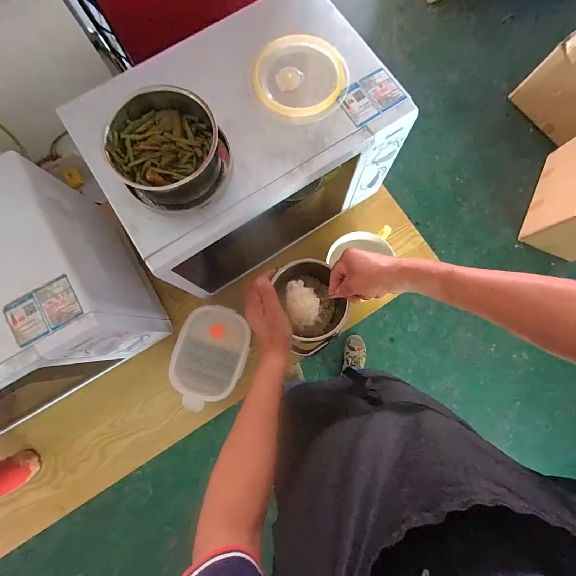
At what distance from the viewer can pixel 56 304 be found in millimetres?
399

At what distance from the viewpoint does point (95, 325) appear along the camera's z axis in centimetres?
40.1

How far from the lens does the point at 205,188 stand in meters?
0.41

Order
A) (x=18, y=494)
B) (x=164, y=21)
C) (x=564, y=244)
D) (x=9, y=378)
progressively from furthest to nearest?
(x=564, y=244)
(x=18, y=494)
(x=164, y=21)
(x=9, y=378)

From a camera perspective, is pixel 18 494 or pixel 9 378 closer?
pixel 9 378

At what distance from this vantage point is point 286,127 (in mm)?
439

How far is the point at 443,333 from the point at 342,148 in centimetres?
138.1

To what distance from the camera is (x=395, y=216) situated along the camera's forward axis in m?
0.73

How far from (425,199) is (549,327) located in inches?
60.97

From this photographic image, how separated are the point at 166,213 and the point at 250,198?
0.12 meters

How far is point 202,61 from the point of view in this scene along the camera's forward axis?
0.47 meters

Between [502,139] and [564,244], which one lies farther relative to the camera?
[502,139]

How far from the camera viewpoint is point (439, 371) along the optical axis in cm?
152.8

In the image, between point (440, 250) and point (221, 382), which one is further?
point (440, 250)

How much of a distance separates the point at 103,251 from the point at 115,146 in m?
0.22

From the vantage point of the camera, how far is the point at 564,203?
4.436 ft

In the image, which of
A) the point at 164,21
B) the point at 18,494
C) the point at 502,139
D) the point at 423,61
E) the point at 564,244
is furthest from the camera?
the point at 423,61

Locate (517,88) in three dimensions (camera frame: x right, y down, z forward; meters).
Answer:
(1.304, -1.134, 1.620)

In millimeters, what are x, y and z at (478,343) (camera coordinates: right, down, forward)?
(1007, 294, 1506)

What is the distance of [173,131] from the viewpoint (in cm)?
38.0

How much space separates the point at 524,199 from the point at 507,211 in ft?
0.43

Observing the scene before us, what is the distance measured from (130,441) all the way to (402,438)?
0.62m

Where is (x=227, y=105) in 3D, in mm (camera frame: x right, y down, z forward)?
(-95, -287, 449)
